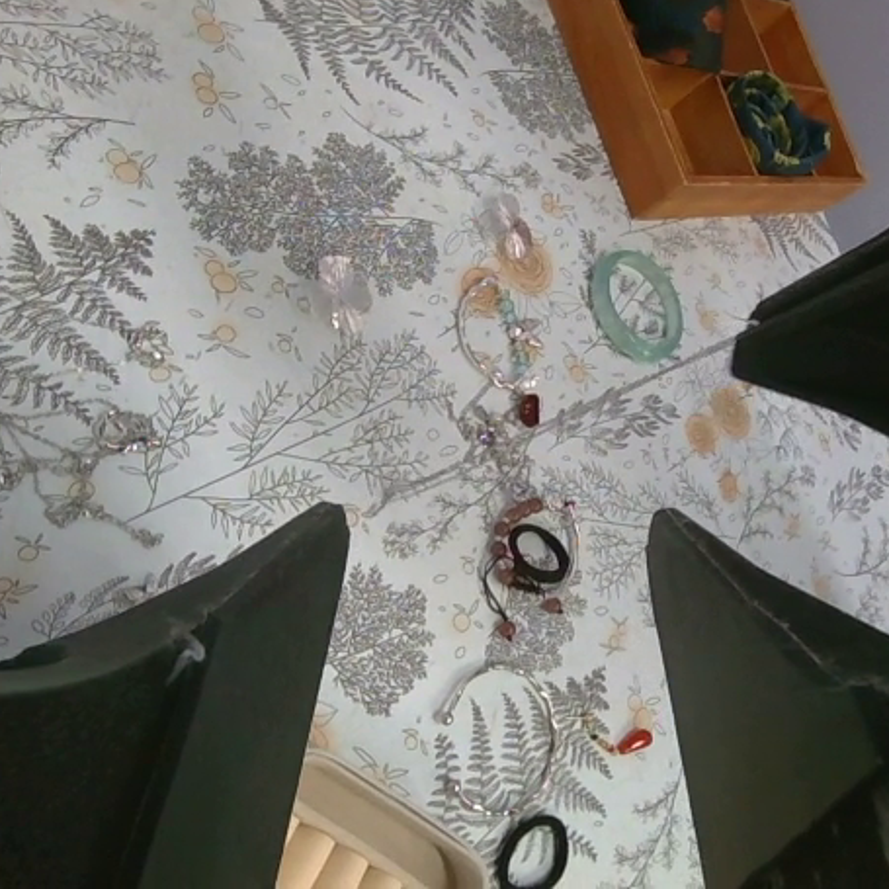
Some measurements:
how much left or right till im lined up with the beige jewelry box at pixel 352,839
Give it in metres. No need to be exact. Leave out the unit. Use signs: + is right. -0.05
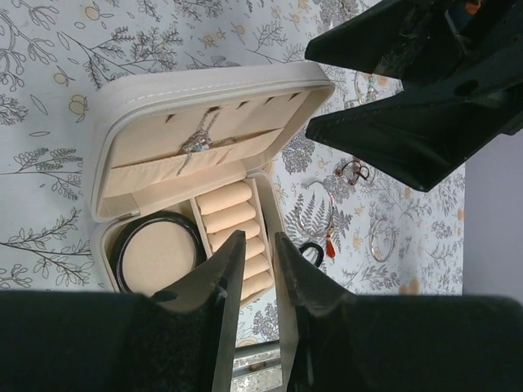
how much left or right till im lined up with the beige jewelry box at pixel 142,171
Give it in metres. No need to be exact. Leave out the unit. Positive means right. -0.07
